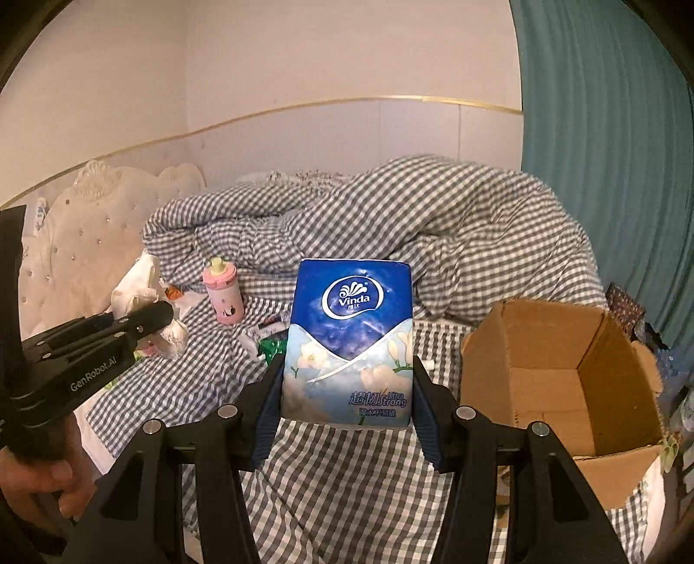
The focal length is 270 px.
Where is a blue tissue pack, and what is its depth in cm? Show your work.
Pixel: (348, 361)
Edge pixels: (288, 339), (412, 347)
Size in pixels = sqrt((412 - 288)^2 + (347 - 339)^2) = 124 px
True size: about 5.0 cm
Depth = focal length * true size / size in pixels = 270 * 5.0 / 124 = 10.9 cm
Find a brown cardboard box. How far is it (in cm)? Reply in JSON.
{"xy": [562, 365], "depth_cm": 38.1}
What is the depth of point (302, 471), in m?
0.305
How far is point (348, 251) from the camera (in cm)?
57.8
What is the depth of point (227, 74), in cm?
114.5
